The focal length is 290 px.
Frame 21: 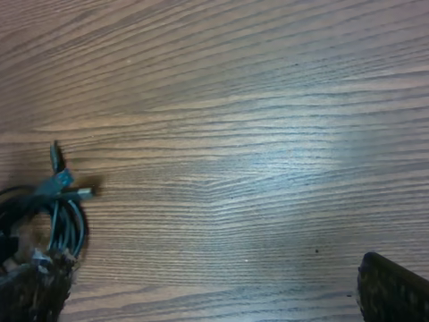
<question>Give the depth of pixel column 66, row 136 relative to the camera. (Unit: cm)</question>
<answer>30.5 cm.</answer>
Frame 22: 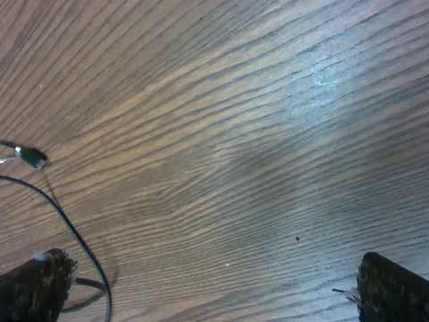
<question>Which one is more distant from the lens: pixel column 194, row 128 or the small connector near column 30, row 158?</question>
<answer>The small connector near column 30, row 158.</answer>
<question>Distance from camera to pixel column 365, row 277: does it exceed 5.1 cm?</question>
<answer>Yes.</answer>
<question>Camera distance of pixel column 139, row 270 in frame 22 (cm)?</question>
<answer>25.2 cm.</answer>
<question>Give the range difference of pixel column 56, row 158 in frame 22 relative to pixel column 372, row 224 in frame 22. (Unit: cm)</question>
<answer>10.1 cm.</answer>
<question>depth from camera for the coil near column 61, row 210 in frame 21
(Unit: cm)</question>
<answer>29.0 cm.</answer>
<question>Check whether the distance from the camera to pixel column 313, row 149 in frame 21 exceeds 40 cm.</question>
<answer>No.</answer>
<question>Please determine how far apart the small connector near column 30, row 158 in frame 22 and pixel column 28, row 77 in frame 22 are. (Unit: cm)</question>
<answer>7.4 cm.</answer>
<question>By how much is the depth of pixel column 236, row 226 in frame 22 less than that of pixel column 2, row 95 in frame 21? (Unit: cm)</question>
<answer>13.3 cm.</answer>
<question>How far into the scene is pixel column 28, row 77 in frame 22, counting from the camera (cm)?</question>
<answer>26.1 cm.</answer>
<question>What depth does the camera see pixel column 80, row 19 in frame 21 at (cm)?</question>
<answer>31.4 cm.</answer>
